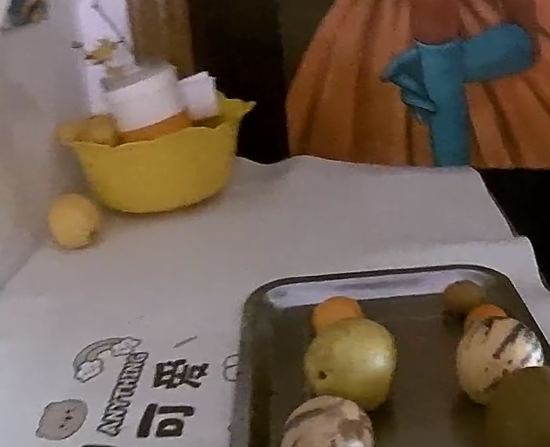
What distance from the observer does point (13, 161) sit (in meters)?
0.550

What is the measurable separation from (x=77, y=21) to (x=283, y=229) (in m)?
0.376

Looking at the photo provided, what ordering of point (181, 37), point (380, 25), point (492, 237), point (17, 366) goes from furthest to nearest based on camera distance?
point (380, 25) → point (181, 37) → point (492, 237) → point (17, 366)

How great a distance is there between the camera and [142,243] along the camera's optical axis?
0.584 metres

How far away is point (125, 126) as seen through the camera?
620 mm

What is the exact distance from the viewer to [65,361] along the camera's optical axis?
1.342 ft

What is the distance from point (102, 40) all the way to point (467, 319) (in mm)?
520

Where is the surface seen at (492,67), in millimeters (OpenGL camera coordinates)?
(350, 264, -906)

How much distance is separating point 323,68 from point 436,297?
585mm

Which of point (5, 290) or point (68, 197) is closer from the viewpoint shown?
point (5, 290)

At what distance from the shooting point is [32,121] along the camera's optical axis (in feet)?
1.942

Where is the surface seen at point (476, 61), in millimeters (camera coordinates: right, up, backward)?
(323, 271, -906)

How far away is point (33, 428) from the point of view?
1.121 feet

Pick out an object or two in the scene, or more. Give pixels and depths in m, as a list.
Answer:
- loose yellow fruit [74, 220]: 0.570 m
- brown kiwi-like fruit [540, 422]: 0.259 m
- metal tray [257, 342]: 0.399 m
- yellow bowl [157, 166]: 0.595 m

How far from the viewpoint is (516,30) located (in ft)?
2.871

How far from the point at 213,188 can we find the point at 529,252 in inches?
13.24

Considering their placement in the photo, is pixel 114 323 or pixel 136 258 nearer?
pixel 114 323

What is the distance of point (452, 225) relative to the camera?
1.878 ft
